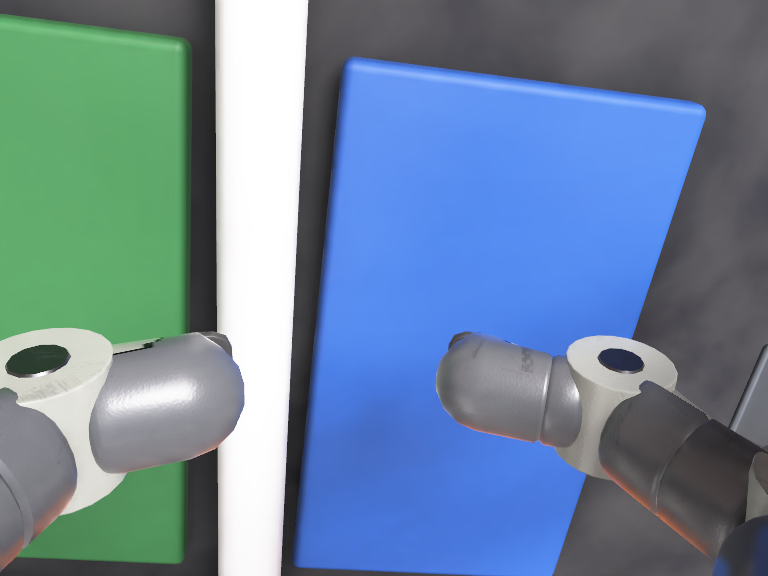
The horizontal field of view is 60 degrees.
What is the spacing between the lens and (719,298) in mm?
217

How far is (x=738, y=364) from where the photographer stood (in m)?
0.229

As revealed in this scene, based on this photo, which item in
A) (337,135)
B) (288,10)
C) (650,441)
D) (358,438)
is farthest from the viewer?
(358,438)

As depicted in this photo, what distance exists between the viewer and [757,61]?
0.184 meters

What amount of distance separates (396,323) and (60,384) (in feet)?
0.346

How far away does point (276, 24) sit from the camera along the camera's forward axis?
15.2 cm

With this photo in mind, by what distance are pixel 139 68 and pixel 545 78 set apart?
10.7 centimetres

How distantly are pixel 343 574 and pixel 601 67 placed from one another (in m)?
0.203

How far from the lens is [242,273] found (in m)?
0.177

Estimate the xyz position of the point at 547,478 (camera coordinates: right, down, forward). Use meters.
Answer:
(0.057, 0.066, 0.232)

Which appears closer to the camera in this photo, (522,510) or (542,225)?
(542,225)

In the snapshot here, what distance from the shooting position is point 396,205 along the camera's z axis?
0.608ft

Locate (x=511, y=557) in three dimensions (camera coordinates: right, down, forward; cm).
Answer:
(4.7, 10.0, 24.8)

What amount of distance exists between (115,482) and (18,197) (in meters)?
0.091

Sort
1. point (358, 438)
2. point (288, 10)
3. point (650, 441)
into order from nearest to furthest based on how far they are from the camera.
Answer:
point (650, 441) < point (288, 10) < point (358, 438)

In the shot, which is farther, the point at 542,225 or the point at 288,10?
the point at 542,225

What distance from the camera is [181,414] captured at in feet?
0.403

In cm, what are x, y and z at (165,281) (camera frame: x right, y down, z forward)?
(-6.3, -0.2, 19.1)

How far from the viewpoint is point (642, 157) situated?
0.184 m

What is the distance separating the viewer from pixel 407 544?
0.241m

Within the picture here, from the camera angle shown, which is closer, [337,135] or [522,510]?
[337,135]

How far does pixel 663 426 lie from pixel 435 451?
0.116 meters

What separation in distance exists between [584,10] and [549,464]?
144 mm
